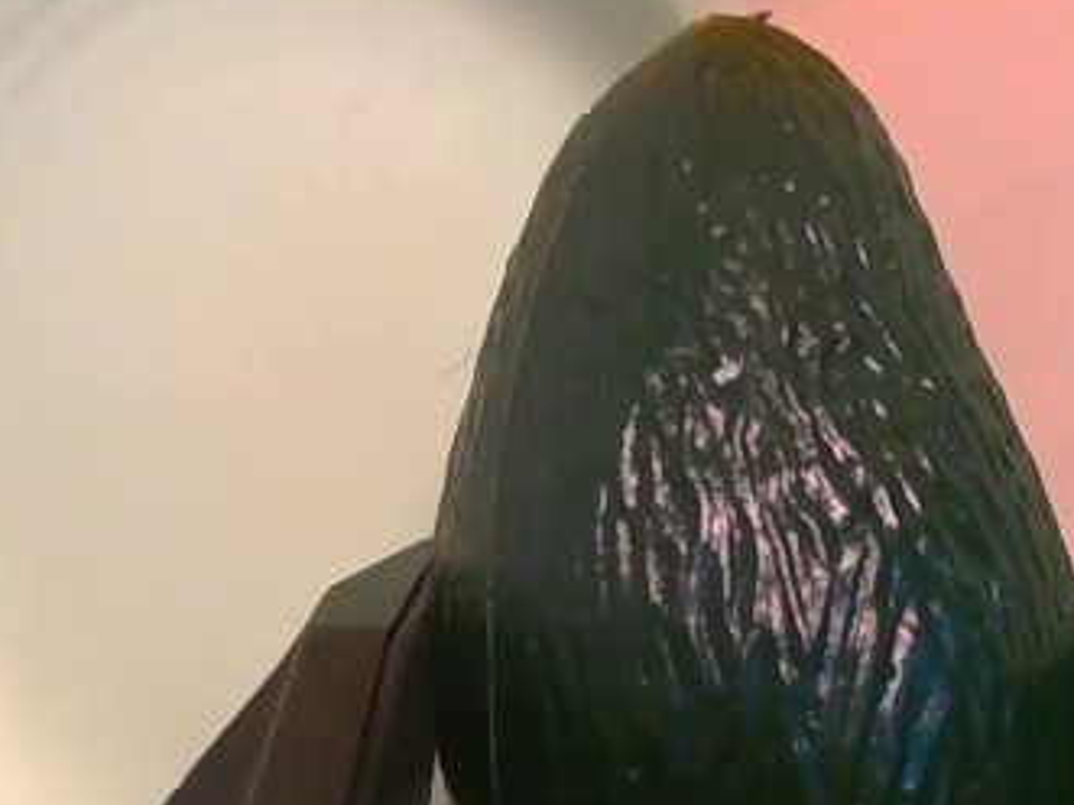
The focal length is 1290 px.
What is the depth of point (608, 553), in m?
0.09
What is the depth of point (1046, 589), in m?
0.10
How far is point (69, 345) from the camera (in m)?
0.22
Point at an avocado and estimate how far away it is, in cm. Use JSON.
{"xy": [760, 689], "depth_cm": 8.9}
